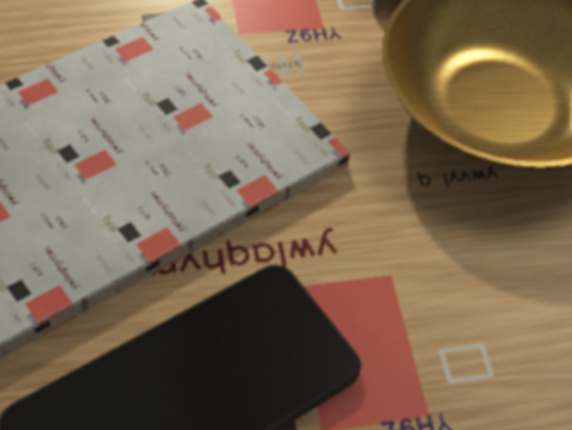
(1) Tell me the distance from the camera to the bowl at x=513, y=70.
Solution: 0.593 m
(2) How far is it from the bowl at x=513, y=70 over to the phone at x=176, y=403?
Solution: 0.295 m
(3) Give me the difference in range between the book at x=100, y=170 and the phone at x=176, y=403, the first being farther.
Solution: 0.073 m
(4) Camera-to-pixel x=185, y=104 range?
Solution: 0.552 m
